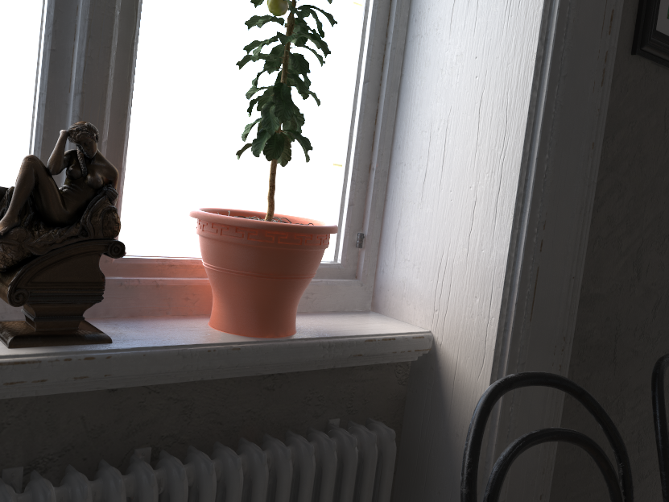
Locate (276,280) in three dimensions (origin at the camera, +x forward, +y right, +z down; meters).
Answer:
(1.23, -0.10, 0.05)

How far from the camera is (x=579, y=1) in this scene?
1310mm

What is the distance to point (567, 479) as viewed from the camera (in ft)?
5.22

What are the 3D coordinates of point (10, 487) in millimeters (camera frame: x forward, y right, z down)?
(1004, -441, 322)

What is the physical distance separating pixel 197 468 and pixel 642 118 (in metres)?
1.18

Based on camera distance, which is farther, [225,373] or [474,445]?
[225,373]

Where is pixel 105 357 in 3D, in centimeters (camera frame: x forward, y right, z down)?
(106, -33, 15)

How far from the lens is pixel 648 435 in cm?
180

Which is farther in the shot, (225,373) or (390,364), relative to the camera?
(390,364)

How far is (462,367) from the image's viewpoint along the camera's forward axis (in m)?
1.42

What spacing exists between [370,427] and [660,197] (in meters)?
0.88

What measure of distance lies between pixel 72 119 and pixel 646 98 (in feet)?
3.91

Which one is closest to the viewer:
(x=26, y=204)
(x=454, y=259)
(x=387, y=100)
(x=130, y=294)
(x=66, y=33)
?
(x=26, y=204)

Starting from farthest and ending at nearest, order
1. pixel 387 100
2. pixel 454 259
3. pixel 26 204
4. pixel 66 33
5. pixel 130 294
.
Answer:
1. pixel 387 100
2. pixel 454 259
3. pixel 130 294
4. pixel 66 33
5. pixel 26 204

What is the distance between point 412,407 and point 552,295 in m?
0.38

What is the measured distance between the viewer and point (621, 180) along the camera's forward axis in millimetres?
1543

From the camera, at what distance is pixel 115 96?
1.24 meters

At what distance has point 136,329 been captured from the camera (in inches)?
47.5

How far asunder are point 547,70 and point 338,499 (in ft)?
2.94

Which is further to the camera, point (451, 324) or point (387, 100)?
point (387, 100)

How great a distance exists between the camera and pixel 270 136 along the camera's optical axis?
1255 millimetres

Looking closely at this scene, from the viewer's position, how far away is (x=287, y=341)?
1266mm

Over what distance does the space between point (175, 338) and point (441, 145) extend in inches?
26.6
